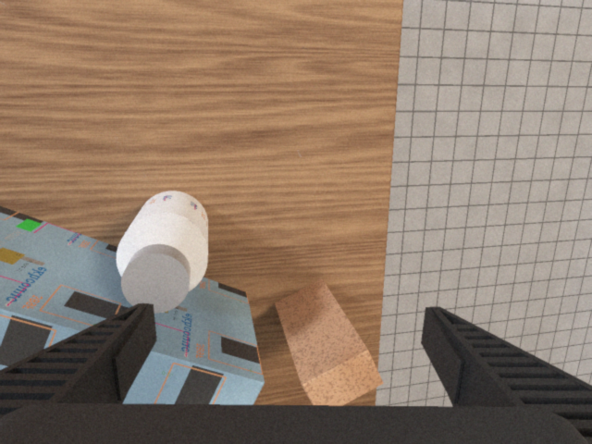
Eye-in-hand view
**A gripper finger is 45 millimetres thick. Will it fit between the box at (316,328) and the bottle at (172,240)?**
Yes

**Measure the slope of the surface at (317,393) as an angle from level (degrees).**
0

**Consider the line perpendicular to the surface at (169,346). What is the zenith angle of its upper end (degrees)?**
90

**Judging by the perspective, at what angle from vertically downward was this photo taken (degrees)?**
20

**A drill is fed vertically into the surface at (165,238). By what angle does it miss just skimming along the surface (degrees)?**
28

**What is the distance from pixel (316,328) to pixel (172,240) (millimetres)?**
113

